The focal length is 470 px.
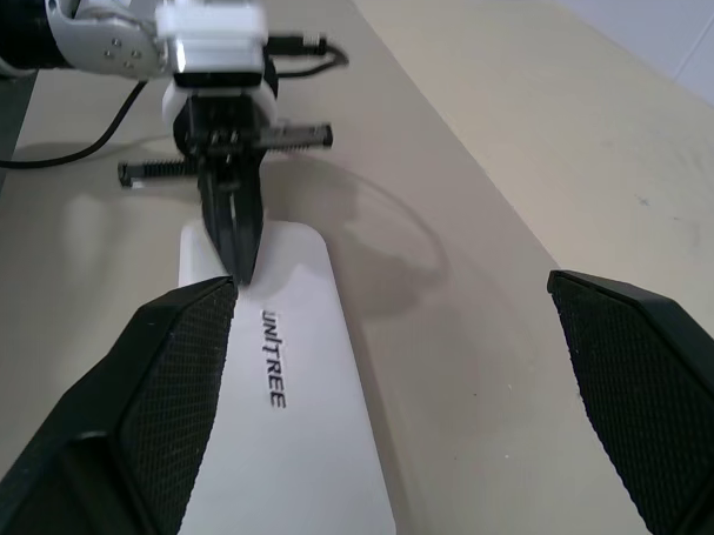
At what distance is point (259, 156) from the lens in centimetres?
25.9

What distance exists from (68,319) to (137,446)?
23.6 cm

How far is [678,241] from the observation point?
375mm

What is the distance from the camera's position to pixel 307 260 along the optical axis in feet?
0.97

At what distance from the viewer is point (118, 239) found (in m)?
0.30

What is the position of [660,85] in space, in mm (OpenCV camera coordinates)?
(397, -239, 595)

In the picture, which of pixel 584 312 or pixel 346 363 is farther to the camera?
pixel 346 363

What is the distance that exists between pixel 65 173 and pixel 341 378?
0.26m

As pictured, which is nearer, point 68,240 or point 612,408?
point 612,408

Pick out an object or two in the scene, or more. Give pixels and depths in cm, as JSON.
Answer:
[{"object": "case", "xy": [297, 418], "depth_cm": 21.8}]

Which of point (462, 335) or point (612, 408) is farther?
point (462, 335)

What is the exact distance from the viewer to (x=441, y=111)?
1.555 feet

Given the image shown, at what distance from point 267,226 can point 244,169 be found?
0.200ft

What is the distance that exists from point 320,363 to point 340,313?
38mm

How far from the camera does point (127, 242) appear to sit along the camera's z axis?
0.30 m

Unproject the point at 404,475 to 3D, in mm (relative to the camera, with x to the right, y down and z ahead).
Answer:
(23, 100, 223)

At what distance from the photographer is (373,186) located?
376 millimetres

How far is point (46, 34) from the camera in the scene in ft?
0.86
